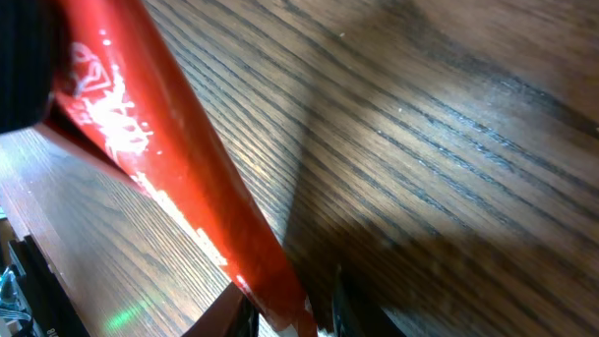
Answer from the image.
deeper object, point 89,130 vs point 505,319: Point 505,319
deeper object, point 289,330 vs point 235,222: Point 289,330
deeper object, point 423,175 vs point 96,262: Point 96,262
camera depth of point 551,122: 6 cm
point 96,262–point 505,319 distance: 27 cm
